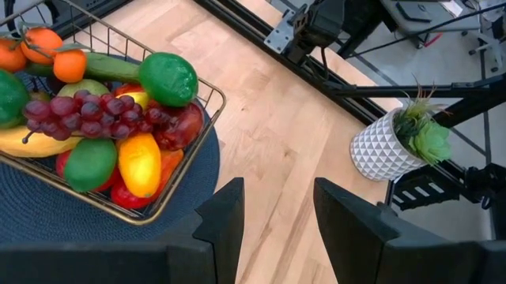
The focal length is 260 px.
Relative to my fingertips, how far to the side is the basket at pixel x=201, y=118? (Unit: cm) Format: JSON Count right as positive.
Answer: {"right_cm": -9.2}
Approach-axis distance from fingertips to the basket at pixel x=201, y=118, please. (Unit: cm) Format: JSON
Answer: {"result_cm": 27.8}
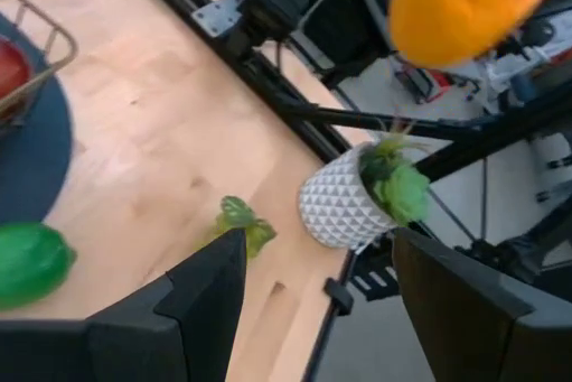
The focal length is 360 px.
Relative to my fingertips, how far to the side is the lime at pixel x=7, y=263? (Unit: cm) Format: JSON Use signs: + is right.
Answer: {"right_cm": -21.9}
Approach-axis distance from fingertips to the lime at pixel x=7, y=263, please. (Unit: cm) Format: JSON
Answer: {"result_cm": 13.6}
